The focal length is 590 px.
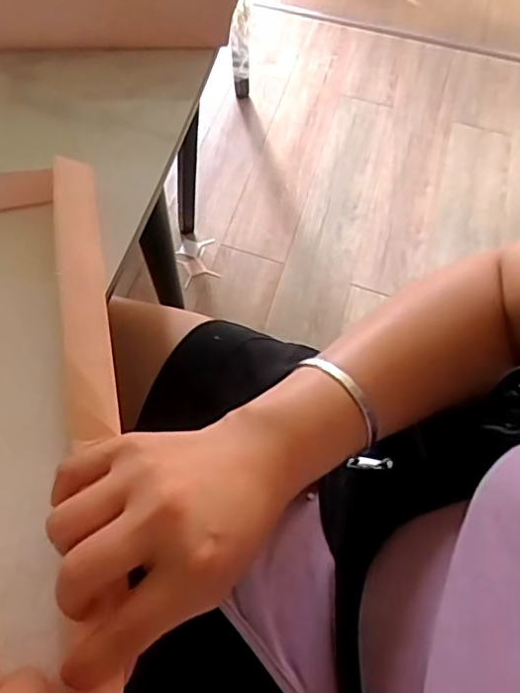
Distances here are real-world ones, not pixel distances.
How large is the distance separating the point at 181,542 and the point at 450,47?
160.0cm

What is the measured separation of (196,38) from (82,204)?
0.730 feet

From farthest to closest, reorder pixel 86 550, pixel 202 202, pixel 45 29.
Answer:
pixel 202 202 → pixel 45 29 → pixel 86 550

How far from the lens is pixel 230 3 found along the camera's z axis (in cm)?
46.6

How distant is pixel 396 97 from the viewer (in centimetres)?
149.0

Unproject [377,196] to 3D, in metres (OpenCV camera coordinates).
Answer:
(0.249, -0.341, 1.380)

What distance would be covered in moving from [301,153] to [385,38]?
0.438 metres

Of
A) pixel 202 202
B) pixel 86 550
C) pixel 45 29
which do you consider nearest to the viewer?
pixel 86 550

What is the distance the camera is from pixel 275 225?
4.255 feet

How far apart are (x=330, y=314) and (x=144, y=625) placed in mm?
1038

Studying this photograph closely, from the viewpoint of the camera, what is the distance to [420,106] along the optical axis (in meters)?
1.468

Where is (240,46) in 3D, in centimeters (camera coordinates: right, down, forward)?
(-3.4, -50.0, 95.0)

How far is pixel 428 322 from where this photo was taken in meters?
0.386

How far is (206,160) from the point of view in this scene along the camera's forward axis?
4.311 ft

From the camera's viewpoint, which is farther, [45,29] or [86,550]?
[45,29]

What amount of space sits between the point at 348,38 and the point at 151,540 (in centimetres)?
157.0

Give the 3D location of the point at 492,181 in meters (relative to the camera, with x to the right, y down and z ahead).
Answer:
(0.499, -0.378, 1.434)

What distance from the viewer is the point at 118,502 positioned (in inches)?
10.50

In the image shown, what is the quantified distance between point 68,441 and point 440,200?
1.187m

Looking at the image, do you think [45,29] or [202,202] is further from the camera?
[202,202]

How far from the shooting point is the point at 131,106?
0.460 m

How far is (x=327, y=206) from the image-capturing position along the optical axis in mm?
1350
